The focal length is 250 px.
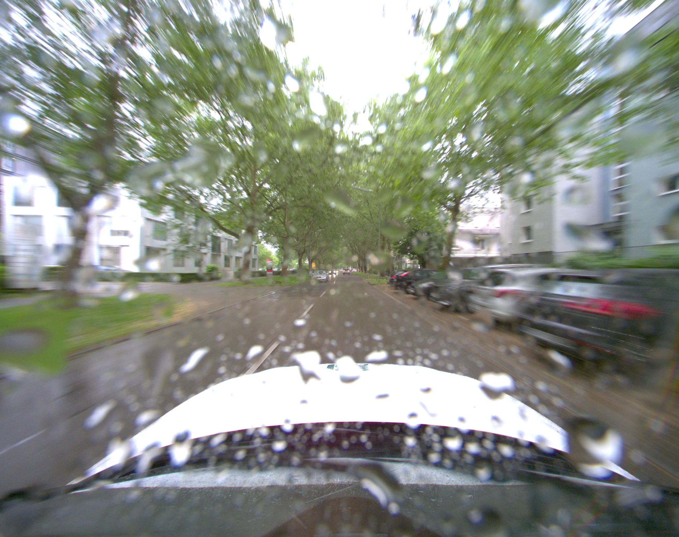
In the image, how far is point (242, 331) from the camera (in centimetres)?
652

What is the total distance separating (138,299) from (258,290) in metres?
7.83

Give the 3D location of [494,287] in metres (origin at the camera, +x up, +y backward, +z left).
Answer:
(-0.48, -6.14, -3.63)

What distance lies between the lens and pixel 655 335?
3333 millimetres

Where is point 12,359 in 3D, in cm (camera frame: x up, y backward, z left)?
(-156, -435, 568)

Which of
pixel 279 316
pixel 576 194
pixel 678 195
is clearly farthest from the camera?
pixel 576 194

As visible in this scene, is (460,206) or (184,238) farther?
(184,238)

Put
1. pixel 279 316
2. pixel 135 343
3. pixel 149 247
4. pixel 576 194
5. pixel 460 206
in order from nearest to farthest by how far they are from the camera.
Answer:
1. pixel 135 343
2. pixel 279 316
3. pixel 576 194
4. pixel 460 206
5. pixel 149 247

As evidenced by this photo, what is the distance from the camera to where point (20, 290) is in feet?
39.5

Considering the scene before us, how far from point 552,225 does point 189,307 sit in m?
25.5

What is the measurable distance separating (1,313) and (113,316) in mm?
3009

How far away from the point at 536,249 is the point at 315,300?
68.0 feet

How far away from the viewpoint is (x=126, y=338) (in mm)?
6114

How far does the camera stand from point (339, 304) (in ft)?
35.6

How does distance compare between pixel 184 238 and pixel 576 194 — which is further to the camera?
pixel 184 238

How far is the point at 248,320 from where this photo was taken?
313 inches

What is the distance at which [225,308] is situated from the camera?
10.8 m

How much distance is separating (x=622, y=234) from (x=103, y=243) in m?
50.0

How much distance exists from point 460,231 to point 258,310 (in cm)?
3549

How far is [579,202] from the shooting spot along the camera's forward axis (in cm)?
2003

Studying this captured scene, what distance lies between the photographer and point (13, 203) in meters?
29.8

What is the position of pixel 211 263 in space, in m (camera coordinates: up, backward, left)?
(0.60, -45.68, 23.95)

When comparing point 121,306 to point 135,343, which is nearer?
point 135,343
